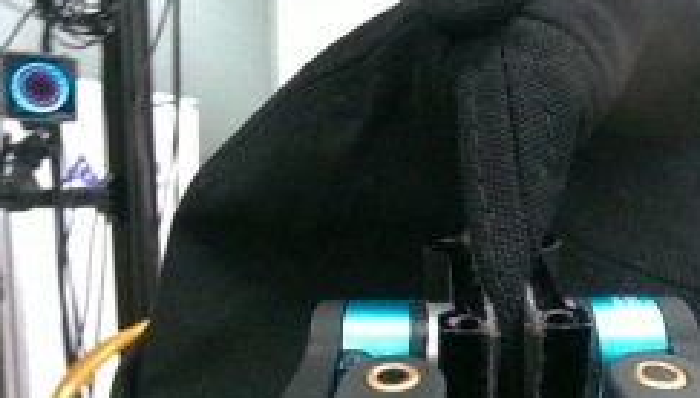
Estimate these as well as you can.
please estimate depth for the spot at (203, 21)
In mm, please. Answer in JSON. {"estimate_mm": 3313}
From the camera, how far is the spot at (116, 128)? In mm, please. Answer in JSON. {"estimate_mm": 1563}
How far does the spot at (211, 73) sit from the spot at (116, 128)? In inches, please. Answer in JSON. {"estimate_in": 72.1}
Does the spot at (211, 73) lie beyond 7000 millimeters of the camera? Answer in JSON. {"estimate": false}
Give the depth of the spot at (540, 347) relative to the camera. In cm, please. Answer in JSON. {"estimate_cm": 8.0}
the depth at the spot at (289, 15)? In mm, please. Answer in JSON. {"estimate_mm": 3663}
